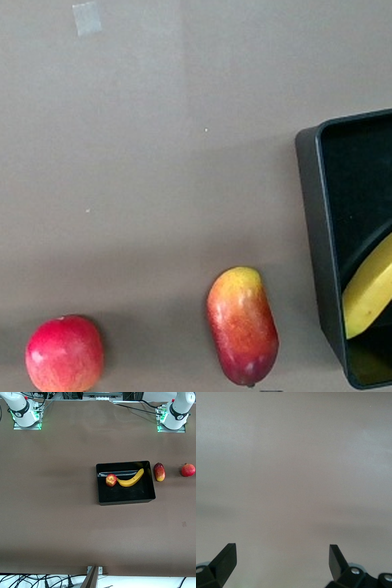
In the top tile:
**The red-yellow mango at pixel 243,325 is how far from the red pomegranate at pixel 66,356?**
174 mm

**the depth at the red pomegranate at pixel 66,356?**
501 mm

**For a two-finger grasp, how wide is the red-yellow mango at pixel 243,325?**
62 mm

